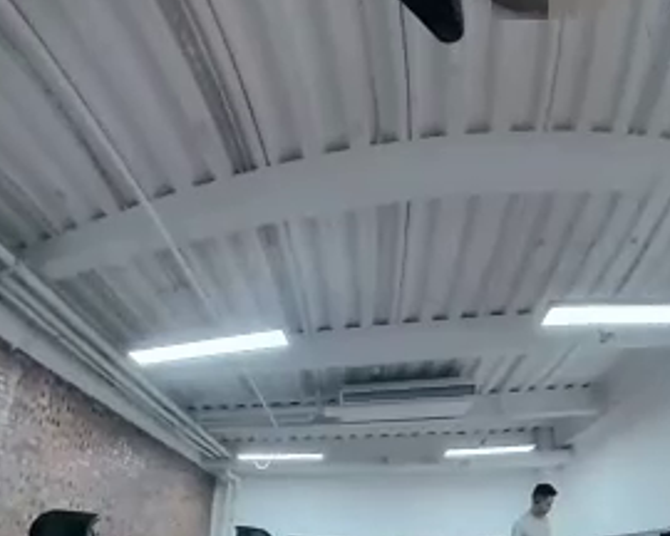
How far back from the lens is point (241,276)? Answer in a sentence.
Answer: Looking through the camera, point (241,276) is about 283 cm away.
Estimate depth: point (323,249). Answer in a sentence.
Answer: From where the picture was taken, point (323,249) is about 271 cm away.
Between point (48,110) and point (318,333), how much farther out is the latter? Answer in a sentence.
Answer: Point (318,333) is farther from the camera than point (48,110) by 181 cm.
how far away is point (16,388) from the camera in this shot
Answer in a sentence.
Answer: Judging by eye, point (16,388) is 199 cm from the camera.
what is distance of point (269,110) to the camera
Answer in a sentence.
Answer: Relative to the camera, point (269,110) sits at a depth of 194 cm.
